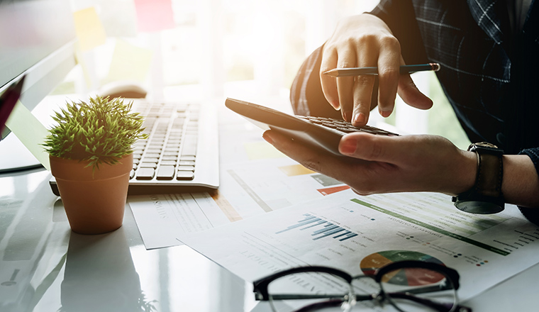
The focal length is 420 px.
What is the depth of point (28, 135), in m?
0.56
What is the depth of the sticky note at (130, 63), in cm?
130.1
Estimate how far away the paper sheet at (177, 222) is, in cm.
55.4
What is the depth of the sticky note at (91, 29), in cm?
130.1
